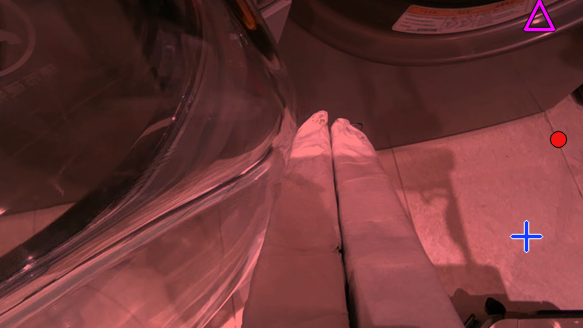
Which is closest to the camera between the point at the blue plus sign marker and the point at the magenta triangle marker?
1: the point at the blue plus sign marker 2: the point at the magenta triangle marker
2: the point at the magenta triangle marker
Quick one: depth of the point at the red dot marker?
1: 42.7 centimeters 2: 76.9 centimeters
2: 76.9 centimeters
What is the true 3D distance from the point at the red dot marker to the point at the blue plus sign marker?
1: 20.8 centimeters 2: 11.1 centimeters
1: 20.8 centimeters
